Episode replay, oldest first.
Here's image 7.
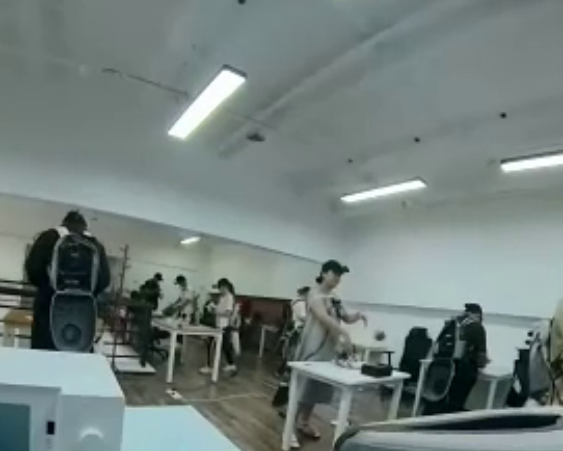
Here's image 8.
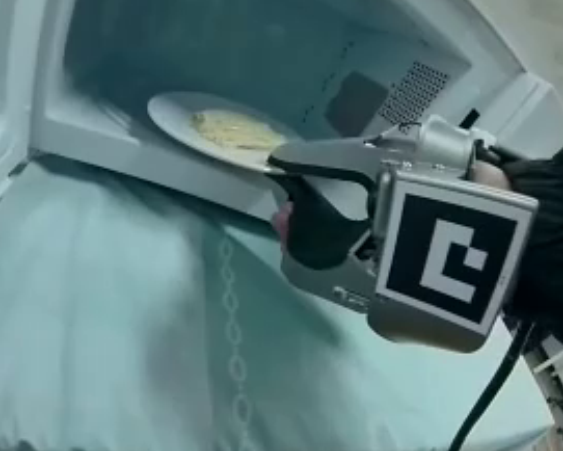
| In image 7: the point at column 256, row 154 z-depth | 4.9 m |
